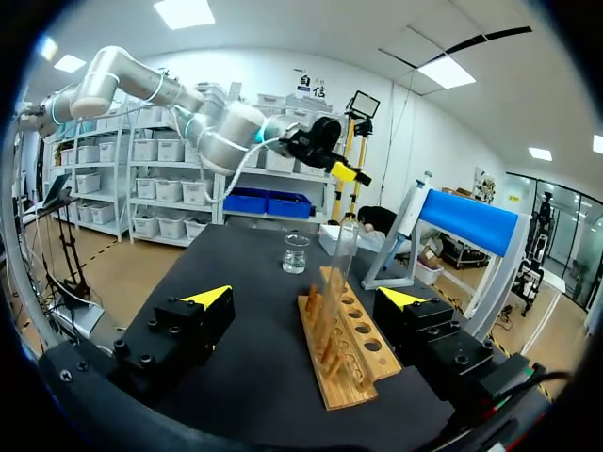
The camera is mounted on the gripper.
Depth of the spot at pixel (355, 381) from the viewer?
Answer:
~191 mm
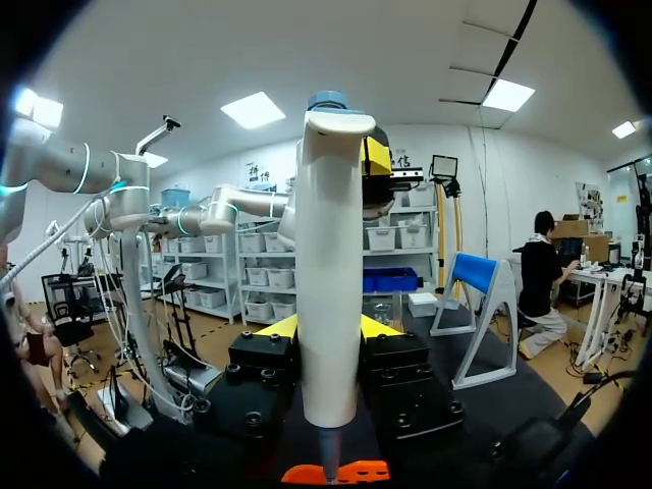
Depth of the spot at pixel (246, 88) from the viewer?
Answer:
~1726 mm
